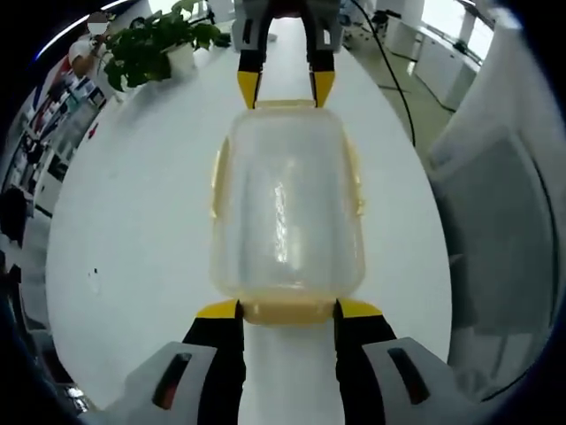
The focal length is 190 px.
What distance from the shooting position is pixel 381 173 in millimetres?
236

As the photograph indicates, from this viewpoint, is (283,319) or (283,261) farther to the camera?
(283,261)

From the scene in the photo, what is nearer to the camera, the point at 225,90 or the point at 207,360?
the point at 207,360

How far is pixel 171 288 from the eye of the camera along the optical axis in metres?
0.194

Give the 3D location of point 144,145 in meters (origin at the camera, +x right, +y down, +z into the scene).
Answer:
(-0.306, -0.144, 0.295)

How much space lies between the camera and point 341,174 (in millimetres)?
226

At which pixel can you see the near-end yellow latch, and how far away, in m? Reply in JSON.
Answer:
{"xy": [287, 311], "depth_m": 0.113}

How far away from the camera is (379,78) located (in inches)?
64.84

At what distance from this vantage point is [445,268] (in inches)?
7.14

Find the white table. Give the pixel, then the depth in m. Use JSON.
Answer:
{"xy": [133, 230], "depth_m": 0.226}

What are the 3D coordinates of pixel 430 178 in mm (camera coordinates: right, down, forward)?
(226, -56, 232)

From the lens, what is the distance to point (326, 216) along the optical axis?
0.687 ft

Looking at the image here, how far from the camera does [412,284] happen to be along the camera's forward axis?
18.1 cm

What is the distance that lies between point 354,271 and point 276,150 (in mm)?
179

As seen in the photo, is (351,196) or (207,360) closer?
(207,360)

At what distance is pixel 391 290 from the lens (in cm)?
18.1

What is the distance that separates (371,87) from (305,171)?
29.6 cm

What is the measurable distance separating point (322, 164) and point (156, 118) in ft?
1.336

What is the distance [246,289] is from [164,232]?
0.476 ft
